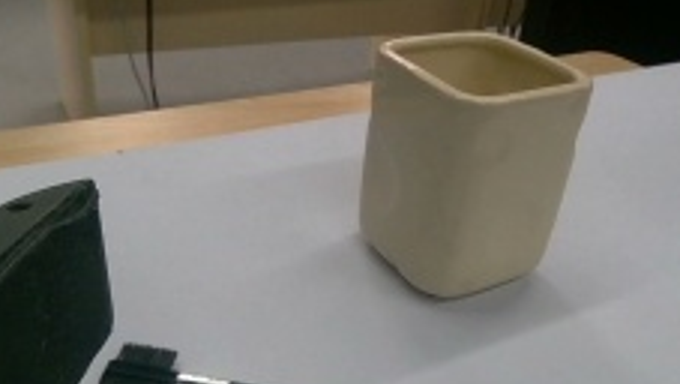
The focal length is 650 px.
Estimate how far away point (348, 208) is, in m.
0.388
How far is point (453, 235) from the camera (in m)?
0.293
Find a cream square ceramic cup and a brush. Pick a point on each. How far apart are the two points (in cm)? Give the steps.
Cream square ceramic cup: pixel (477, 100), depth ≈ 26.0 cm
Brush: pixel (139, 376), depth ≈ 25.8 cm
Offset in the image plane ≈ 17.4 cm
Depth offset = 26.0 − 25.8 = 0.2 cm
Straight-line distance = √(offset in the image plane² + depth offset²) = √(17.4² + 0.2²) = 17.4 cm
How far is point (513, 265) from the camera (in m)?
0.325
